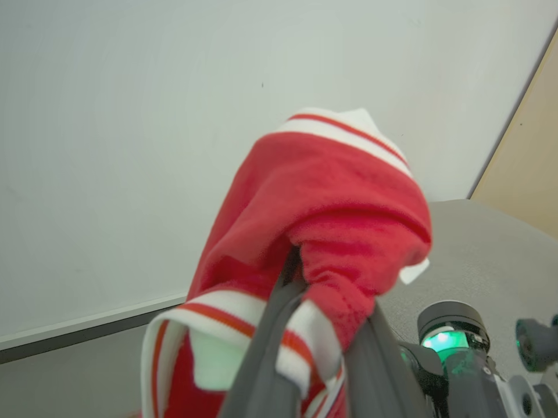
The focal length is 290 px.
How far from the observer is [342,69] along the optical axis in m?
0.69

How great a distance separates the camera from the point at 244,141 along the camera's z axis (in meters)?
0.65

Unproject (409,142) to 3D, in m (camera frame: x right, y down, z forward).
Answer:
(0.453, -0.232, 0.945)

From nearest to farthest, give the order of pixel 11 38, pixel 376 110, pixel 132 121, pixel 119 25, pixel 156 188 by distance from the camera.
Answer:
pixel 11 38 < pixel 119 25 < pixel 132 121 < pixel 156 188 < pixel 376 110

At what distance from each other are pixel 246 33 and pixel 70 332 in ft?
2.32

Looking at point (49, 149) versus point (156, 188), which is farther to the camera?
point (156, 188)

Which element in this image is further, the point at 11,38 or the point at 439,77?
the point at 439,77

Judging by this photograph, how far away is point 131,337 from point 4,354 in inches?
8.98

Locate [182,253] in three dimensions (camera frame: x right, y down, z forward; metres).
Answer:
(-0.223, 0.105, 0.689)

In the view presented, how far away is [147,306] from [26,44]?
0.54 meters

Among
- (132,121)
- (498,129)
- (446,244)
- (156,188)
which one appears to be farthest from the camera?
(498,129)

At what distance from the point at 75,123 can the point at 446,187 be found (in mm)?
1319

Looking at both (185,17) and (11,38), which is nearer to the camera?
(11,38)

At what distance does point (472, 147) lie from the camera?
3.976ft

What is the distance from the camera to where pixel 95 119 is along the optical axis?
1.611 ft

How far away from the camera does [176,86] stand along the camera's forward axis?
1.742ft

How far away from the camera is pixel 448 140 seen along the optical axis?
1.06 metres

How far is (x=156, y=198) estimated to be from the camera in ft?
1.97

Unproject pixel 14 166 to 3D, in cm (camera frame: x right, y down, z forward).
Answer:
(-39.7, -6.4, 46.3)

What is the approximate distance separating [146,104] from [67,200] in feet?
0.70

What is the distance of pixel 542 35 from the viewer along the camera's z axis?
972mm

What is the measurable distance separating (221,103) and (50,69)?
0.26 meters

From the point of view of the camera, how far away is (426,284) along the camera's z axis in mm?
510
